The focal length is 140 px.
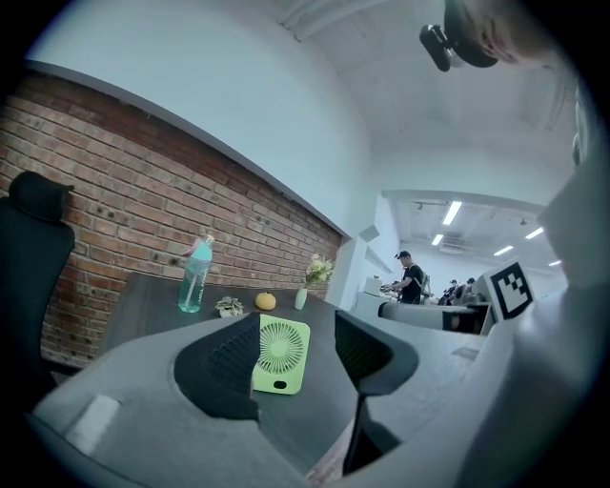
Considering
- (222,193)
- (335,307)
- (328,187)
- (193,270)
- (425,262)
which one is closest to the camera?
(193,270)

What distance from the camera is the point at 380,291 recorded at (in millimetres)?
2168

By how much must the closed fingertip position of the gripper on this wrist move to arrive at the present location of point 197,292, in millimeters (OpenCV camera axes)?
(-362, 117, 298)

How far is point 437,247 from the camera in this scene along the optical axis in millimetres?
4650

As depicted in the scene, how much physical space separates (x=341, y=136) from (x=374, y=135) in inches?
46.64

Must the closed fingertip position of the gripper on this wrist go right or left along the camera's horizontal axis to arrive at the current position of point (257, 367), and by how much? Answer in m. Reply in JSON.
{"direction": "left", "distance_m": 0.103}

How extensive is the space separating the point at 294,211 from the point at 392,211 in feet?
11.118

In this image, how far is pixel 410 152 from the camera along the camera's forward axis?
1498 mm

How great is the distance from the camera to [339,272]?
1.644 metres

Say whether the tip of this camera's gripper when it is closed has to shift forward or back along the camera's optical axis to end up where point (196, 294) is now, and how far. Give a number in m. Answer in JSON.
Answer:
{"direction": "forward", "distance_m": 0.296}

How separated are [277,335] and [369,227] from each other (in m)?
1.562

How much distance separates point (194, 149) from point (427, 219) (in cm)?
519.2

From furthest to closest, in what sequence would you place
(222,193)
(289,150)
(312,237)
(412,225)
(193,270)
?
(412,225), (312,237), (289,150), (222,193), (193,270)

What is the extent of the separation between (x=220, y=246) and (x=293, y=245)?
557mm

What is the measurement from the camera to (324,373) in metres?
0.328

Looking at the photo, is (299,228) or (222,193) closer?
(222,193)

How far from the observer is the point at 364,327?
0.070 m

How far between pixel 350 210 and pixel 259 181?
3.406 feet

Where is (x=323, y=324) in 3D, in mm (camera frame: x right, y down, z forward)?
(105, 426, 677)

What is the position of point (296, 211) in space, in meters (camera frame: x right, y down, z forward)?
(-0.049, -0.243, 1.120)

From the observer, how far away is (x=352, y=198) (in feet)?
4.987

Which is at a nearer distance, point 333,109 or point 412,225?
point 333,109

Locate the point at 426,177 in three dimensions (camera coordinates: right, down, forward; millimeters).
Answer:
(1480, -770, 1332)

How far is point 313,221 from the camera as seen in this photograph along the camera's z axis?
4.228ft

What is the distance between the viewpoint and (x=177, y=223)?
0.551 m

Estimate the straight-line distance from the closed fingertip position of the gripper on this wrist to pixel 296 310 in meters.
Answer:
0.747

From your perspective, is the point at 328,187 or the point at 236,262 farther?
the point at 328,187
